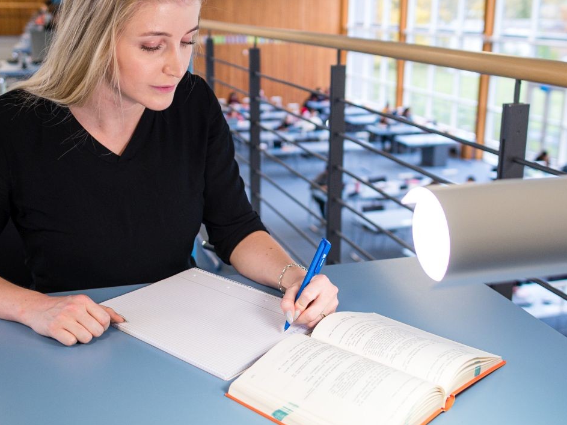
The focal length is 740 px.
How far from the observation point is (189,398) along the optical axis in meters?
0.75

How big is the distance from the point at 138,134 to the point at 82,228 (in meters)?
0.18

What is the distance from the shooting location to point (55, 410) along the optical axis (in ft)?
2.39

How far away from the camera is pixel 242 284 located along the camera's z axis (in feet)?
3.50

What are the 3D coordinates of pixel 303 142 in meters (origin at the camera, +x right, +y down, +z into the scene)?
(0.28, -0.98, 10.37)

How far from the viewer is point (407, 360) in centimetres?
77

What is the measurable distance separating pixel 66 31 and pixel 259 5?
46.7 feet

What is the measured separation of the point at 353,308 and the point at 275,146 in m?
9.16

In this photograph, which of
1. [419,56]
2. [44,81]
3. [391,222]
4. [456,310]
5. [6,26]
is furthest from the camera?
[6,26]

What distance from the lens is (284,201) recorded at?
8.57m

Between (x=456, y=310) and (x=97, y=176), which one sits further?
(x=97, y=176)

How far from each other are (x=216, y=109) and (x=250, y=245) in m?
0.27

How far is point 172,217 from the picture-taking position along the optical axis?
1246 mm

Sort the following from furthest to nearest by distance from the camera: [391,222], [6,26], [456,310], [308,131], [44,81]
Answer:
1. [6,26]
2. [308,131]
3. [391,222]
4. [44,81]
5. [456,310]

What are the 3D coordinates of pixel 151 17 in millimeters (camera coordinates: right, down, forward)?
(-189, -280, 1059)

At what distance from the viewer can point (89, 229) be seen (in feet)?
3.90

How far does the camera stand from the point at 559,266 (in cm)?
36

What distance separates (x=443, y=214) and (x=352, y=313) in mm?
579

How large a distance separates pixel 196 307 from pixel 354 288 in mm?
224

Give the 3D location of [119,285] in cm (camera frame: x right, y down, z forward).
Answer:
(-25, 11, 114)

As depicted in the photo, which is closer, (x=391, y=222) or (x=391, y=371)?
(x=391, y=371)

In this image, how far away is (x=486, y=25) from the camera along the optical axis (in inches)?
426
